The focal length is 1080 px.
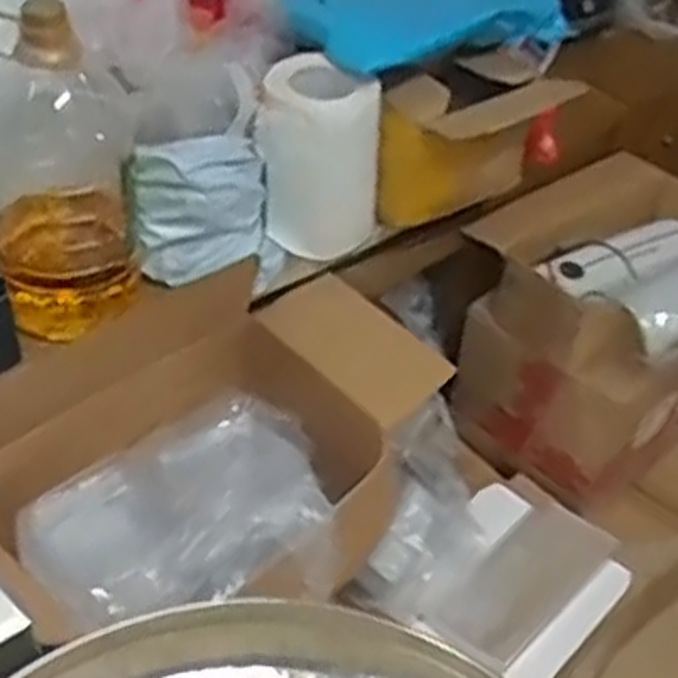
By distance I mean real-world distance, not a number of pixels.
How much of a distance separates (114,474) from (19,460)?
119 millimetres

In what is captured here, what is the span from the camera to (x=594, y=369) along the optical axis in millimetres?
1453

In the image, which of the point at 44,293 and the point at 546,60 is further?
the point at 546,60

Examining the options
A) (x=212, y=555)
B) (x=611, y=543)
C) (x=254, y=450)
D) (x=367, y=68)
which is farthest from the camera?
(x=611, y=543)

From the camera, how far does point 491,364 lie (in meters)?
1.588

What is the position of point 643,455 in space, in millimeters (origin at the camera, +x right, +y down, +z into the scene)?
(435, 167, 1564)

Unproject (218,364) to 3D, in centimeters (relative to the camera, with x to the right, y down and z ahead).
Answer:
(-13.5, 2.9, 121.9)

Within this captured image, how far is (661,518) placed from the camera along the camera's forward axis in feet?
5.410

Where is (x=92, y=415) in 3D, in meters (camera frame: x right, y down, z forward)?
(-0.271, 0.084, 1.183)

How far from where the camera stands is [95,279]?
1142 mm

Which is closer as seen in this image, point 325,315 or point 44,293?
point 44,293

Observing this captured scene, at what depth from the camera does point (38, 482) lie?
1158mm

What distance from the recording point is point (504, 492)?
1547mm

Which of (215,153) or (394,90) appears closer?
(215,153)

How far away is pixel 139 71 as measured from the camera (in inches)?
50.33

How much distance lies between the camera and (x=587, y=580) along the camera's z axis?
149.4cm

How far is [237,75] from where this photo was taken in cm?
116.8

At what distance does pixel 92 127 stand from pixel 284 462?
1.295 ft

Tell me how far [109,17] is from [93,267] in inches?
14.03

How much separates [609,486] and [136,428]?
0.724 metres

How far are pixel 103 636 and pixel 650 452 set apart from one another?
1.023 metres

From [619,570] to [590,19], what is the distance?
838 mm

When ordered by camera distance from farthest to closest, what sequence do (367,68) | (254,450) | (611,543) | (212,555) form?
(611,543) > (367,68) > (254,450) > (212,555)
